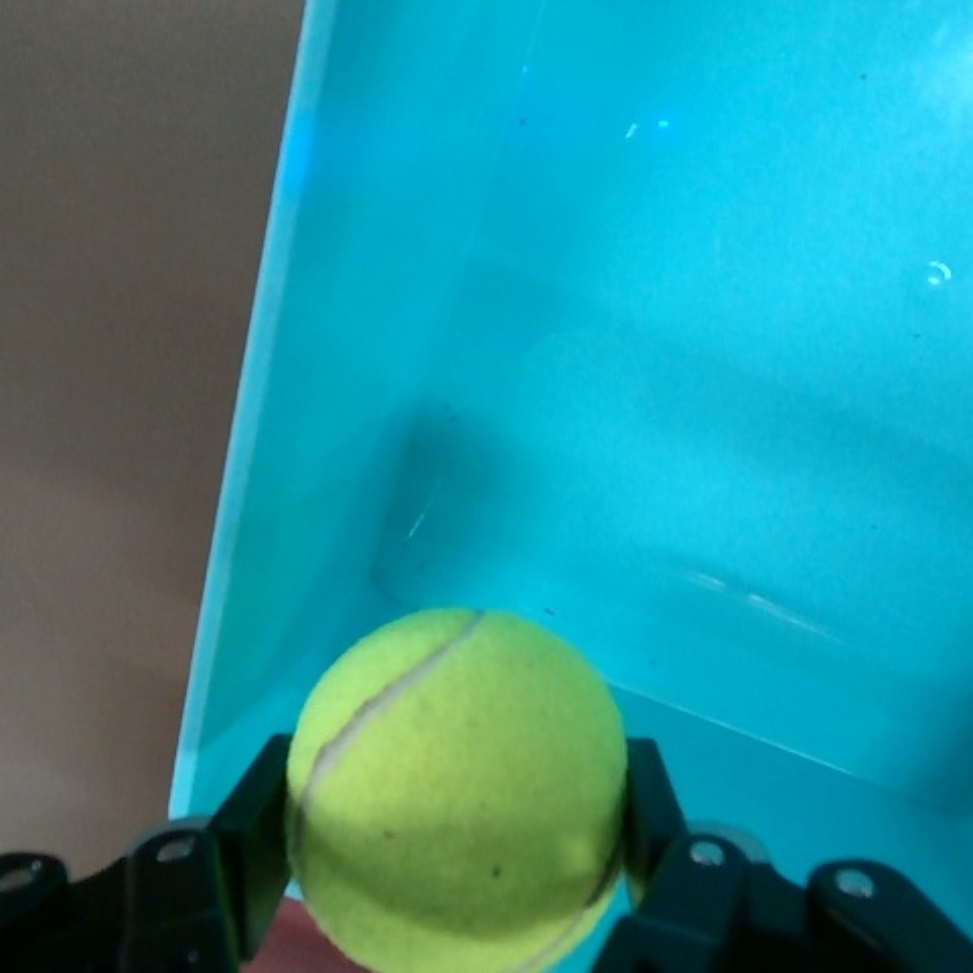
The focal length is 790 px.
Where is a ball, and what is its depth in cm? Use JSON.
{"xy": [459, 787], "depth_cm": 12.0}
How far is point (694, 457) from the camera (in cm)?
22.3
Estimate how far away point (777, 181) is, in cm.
18.7
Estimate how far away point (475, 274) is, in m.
0.21
